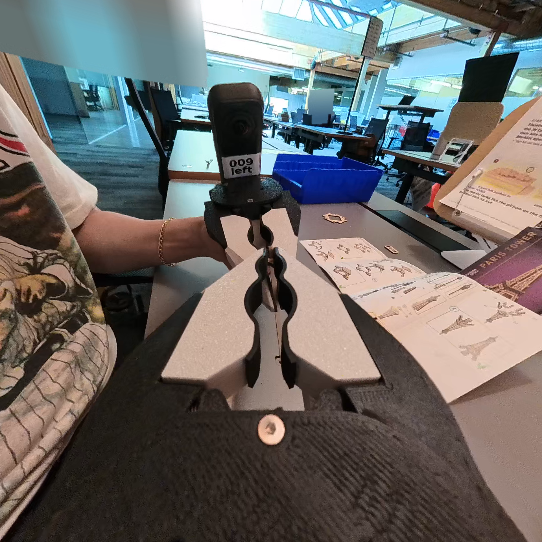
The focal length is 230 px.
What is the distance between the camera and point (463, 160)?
1.765m

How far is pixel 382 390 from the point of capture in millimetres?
61

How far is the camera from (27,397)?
18.7 cm

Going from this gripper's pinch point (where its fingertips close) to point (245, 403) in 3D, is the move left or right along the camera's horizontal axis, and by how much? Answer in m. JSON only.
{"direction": "left", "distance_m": 0.024}

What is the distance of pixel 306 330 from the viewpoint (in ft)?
0.256

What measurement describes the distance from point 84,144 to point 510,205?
571.5cm

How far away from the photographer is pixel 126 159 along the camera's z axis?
11.979 feet

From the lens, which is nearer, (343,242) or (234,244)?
(234,244)

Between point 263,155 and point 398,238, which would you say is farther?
point 263,155

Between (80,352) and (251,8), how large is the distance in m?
7.282

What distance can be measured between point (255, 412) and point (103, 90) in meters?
6.757

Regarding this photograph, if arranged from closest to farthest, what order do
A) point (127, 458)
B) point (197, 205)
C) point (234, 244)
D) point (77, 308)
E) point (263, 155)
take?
point (127, 458)
point (234, 244)
point (77, 308)
point (197, 205)
point (263, 155)

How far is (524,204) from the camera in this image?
353 millimetres

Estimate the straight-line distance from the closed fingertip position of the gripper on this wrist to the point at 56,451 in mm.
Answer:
247

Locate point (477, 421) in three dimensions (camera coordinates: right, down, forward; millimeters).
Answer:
(198, 144, 218)

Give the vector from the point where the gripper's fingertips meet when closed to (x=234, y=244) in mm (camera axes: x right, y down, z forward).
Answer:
(-30, -7, 33)

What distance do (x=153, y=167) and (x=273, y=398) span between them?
4.144 m

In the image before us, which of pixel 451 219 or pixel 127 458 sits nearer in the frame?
pixel 127 458

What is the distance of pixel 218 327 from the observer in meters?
0.079

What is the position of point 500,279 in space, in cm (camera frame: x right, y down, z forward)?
(30.9, 1.1, 30.6)

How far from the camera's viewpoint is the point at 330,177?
2.115 feet

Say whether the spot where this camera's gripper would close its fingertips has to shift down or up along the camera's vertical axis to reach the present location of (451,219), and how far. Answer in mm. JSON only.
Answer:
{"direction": "up", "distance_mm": 83}

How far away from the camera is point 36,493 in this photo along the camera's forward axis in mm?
178

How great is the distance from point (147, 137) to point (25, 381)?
6.173 meters

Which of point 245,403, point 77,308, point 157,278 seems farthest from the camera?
point 157,278

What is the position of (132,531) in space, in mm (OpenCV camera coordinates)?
(-23, 43, 37)

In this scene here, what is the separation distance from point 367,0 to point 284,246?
19.958 ft
